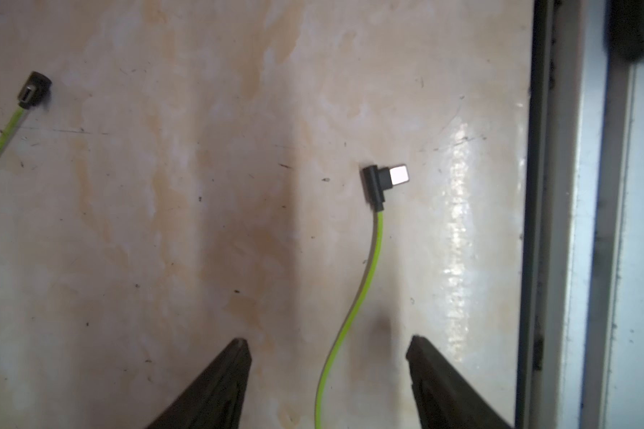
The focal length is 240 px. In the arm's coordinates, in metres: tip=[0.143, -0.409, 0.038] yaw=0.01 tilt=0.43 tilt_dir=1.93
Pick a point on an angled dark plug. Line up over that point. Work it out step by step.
Angled dark plug: at (380, 183)
Spot straight below the gripper: (336, 314)
Error right in the picture ≈ 0.021 m
Error up in the picture ≈ 0.063 m
Picture right, in the arm's axes = (cos(yaw), sin(yaw)) = (cos(0.01), sin(0.01)) = (1.000, 0.010)
Picture up, in the arm's axes = (-sin(yaw), cos(yaw)) = (-0.010, 1.000)
Move = error right × picture right + error up × picture up = 0.021 × (1.000, 0.010) + 0.063 × (-0.010, 1.000) = (0.020, 0.063) m
Target = tip + move = (0.143, -0.409) + (0.020, 0.063) = (0.163, -0.346) m
Distance to move = √(0.020² + 0.063²) = 0.066 m
Lined up already (within 0.02 m)? 0.066 ≥ 0.02, so no
